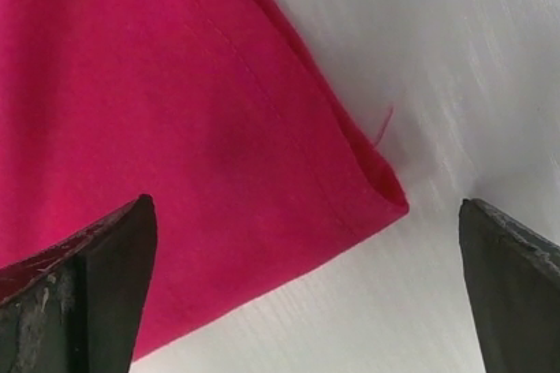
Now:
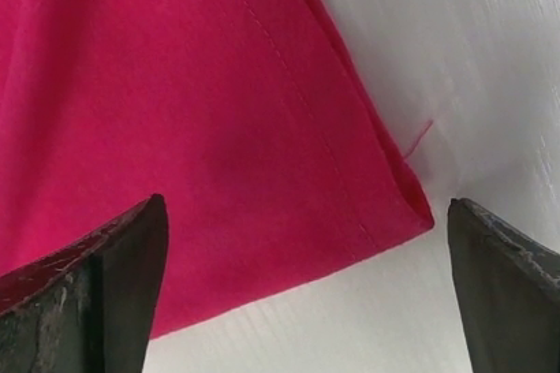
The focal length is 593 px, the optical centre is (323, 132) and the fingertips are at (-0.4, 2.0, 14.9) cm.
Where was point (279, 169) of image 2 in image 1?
[256, 171]
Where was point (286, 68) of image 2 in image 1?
[251, 74]
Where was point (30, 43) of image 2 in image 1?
[8, 71]
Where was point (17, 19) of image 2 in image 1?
out of view
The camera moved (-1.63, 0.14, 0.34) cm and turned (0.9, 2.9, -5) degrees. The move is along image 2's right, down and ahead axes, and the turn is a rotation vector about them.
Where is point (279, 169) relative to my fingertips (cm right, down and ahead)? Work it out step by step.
Same point in image 1: (256, 171)
Lens distortion: small
With the camera's turn undone = (256, 171) rotated by (-0.9, -2.9, 5) degrees = (222, 173)
Shift in x = 222 - 279 = -57 px
Pixels from centre = 222 - 323 = -101 px
Depth = (focal length * move right - pixels from centre * move ahead) / shift = (593 * (-1.63) - (-101) * 0.34) / (-57) = (-966.59 - (-34.34)) / (-57) = -932.25 / (-57) = 16.4 cm
Right of the camera = (x - centre x) * depth / focal length = (279 - 323) * 16.4 / 593 = -1.2 cm
Down from the camera = (y - centre y) * depth / focal length = (169 - 132) * 16.4 / 593 = 1.0 cm
From the fingertips = (right, down, depth) - fingertips = (-1.2, 1.0, 16.4) - (-0.4, 2.0, 14.9) = (-0.8, -1.0, 1.5) cm
Between the fingers? no
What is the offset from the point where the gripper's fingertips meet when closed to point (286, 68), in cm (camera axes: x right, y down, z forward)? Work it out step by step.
Same point in image 1: (251, 74)
Lens distortion: small
With the camera's turn undone = (251, 74) rotated by (-0.9, -2.9, 5) degrees = (225, 76)
Shift in x = 225 - 286 = -61 px
Pixels from centre = 225 - 323 = -98 px
Depth = (focal length * move right - pixels from centre * move ahead) / shift = (593 * (-1.63) - (-98) * 0.34) / (-61) = (-966.59 - (-33.32)) / (-61) = -933.27 / (-61) = 15.3 cm
Right of the camera = (x - centre x) * depth / focal length = (286 - 323) * 15.3 / 593 = -1.0 cm
Down from the camera = (y - centre y) * depth / focal length = (68 - 132) * 15.3 / 593 = -1.7 cm
From the fingertips = (right, down, depth) - fingertips = (-1.0, -1.7, 15.3) - (-0.4, 2.0, 14.9) = (-0.6, -3.7, 0.4) cm
Between the fingers? no
